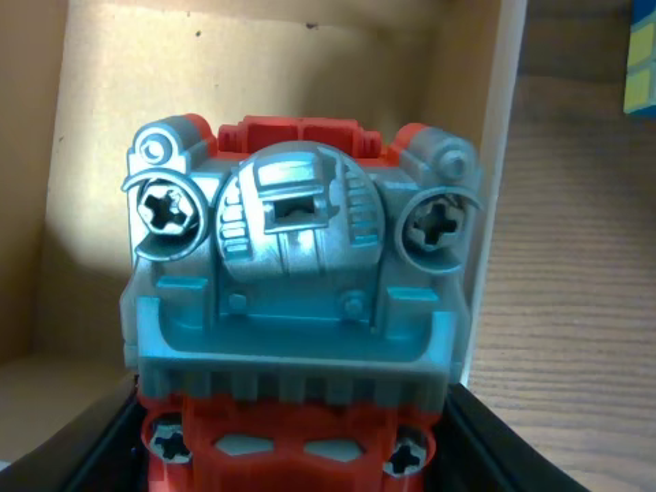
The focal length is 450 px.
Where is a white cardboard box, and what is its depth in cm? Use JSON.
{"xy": [23, 82], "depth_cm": 19.1}
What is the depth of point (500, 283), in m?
0.211
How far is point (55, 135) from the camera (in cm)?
21.9
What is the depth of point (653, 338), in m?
0.206
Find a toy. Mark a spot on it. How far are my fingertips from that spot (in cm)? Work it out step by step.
Where the fingertips would meet: pixel (284, 407), depth ≈ 9.5 cm
Toy: pixel (294, 302), depth ≈ 7.4 cm
Forward = object depth − fingertip depth = 7.4 − 9.5 = -2.1 cm
Right of the fingertips ≈ 0.2 cm
Down from the fingertips ≈ -2.5 cm
Distance = √(forward² + right² + down²) = √((-2.1)² + 0.2² + (-2.5)²) = 3.3 cm
